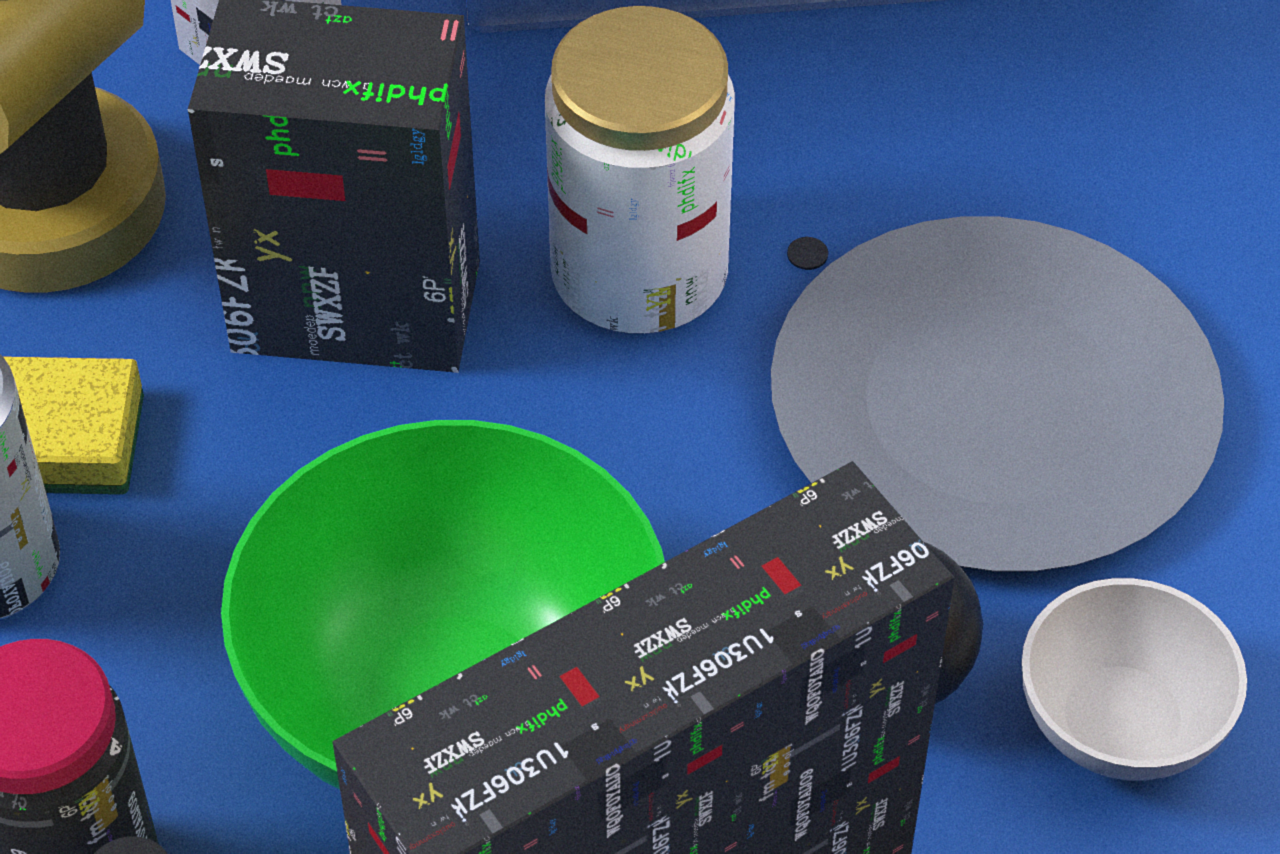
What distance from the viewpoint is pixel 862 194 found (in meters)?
1.37

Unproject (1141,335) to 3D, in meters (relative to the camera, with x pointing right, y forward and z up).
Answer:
(0.228, 1.307, 0.042)

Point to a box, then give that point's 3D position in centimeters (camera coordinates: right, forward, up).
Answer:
[339,181], at (-12.7, 121.1, 10.3)

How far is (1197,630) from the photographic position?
118.9 centimetres

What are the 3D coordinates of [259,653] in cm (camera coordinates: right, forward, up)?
(-15.5, 116.7, -9.2)

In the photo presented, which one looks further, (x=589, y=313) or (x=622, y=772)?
(x=589, y=313)

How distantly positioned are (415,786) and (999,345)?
1.738ft

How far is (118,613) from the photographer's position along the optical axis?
4.024 feet

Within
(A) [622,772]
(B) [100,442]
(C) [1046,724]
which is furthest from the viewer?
(B) [100,442]

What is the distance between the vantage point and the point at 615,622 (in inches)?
35.18

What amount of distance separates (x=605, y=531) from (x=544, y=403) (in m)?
0.12

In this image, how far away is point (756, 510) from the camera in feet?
4.13

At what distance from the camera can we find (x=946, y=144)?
1393mm

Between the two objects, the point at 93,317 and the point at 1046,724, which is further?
the point at 93,317

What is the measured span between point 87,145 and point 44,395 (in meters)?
0.12

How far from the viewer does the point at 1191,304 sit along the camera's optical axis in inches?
52.44

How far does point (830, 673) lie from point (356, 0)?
65.7cm

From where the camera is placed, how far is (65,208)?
1320 millimetres
